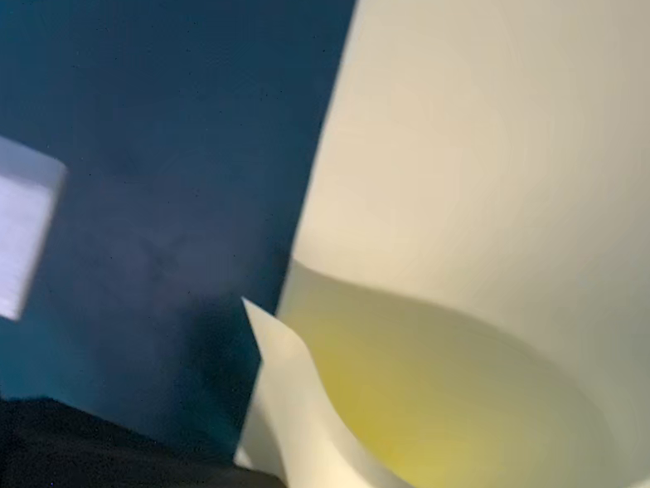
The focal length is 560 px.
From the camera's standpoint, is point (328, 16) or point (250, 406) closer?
point (328, 16)

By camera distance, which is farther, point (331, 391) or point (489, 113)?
point (331, 391)

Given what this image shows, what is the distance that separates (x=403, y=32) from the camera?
128 mm

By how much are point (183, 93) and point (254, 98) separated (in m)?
0.029

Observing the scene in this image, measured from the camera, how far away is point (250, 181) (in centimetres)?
15.6

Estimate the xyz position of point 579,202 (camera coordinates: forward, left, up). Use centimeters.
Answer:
(11.5, -4.6, 0.7)

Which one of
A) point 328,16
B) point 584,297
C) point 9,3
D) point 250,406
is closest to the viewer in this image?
point 584,297

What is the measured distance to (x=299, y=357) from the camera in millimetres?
153

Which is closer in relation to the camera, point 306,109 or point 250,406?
point 306,109

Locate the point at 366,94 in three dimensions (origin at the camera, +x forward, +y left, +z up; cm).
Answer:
(13.4, -0.8, 3.2)

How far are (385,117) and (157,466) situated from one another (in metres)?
0.097

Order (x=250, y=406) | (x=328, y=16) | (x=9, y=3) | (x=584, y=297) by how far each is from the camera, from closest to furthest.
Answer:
(x=584, y=297) < (x=328, y=16) < (x=250, y=406) < (x=9, y=3)

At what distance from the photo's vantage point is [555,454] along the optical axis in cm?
12.2

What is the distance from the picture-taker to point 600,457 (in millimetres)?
118

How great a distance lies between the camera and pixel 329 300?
0.147m

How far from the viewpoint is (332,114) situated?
0.458 feet

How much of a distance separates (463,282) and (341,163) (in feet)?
0.127

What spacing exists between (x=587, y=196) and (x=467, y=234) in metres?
0.023

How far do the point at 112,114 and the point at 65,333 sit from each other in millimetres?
93

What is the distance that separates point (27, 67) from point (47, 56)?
0.016m

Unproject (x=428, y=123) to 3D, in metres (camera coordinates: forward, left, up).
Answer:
(0.127, -0.021, 0.024)

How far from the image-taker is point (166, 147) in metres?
0.173

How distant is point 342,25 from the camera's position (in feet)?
0.447
